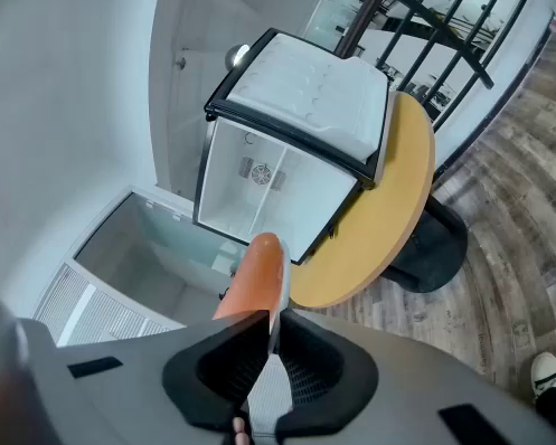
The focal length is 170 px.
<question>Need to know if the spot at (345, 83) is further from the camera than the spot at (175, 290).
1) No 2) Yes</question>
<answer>1) No</answer>
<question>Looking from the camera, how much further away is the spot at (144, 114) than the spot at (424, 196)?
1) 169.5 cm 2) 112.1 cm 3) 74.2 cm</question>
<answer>3) 74.2 cm</answer>
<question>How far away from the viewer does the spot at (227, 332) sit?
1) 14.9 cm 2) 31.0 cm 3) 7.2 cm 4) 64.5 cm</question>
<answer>3) 7.2 cm</answer>
